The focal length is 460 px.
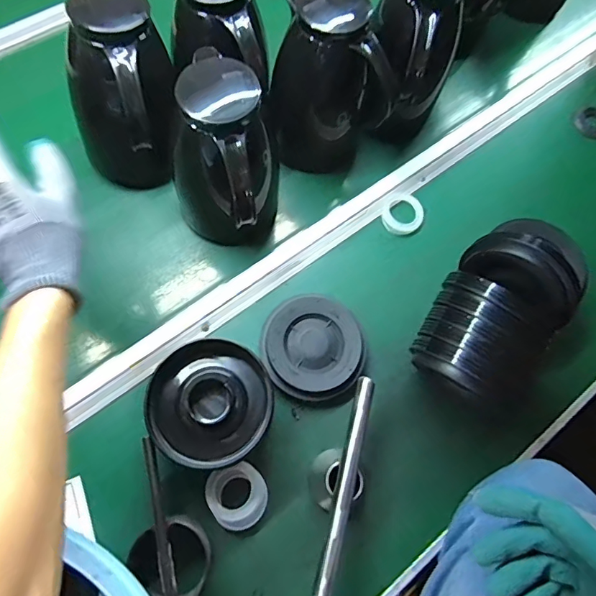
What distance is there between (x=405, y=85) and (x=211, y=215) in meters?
0.282

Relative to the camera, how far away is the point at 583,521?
32.1cm

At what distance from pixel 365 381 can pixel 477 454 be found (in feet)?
0.525

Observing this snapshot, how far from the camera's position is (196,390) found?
481mm

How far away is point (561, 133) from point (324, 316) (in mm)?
501

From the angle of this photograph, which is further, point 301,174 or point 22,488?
point 301,174

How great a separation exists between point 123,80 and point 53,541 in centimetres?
39.2

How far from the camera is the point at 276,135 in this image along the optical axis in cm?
60.6

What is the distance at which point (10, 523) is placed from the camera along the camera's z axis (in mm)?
259

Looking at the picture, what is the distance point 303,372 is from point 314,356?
23 millimetres

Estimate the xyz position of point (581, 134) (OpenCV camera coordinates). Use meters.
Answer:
(0.440, -0.257, 0.714)

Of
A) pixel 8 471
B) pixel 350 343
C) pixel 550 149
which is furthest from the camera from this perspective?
pixel 550 149

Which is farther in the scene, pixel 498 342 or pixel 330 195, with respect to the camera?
pixel 330 195

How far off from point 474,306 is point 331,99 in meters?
0.301

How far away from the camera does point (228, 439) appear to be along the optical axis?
18.27 inches

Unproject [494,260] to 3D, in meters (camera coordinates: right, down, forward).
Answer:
(0.210, -0.042, 0.501)

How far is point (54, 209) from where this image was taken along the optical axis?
36.8 cm

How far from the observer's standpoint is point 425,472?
54.1cm

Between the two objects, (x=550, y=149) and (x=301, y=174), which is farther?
(x=550, y=149)

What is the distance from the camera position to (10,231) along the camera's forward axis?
0.352 meters

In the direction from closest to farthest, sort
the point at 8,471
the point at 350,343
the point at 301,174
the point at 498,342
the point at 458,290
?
the point at 8,471, the point at 498,342, the point at 458,290, the point at 350,343, the point at 301,174

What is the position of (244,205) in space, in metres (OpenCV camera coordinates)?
(-0.053, -0.091, 0.444)

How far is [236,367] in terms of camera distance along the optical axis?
492 mm
